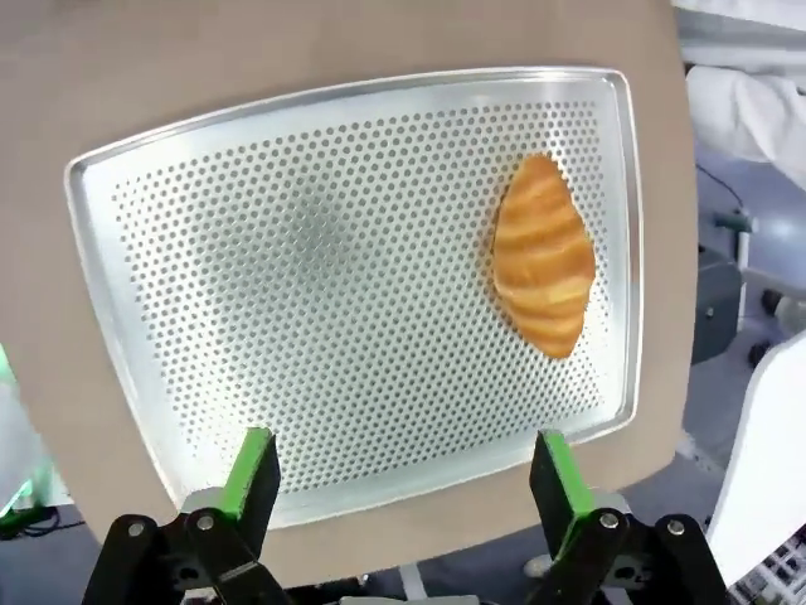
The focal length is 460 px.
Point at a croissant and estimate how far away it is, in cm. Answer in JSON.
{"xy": [544, 256], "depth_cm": 27.9}
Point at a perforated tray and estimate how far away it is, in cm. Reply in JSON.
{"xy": [316, 290], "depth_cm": 29.9}
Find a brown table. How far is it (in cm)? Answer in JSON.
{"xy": [253, 52], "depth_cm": 24.8}
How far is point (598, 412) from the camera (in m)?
0.384
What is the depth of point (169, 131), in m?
0.244
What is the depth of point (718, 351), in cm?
104.3
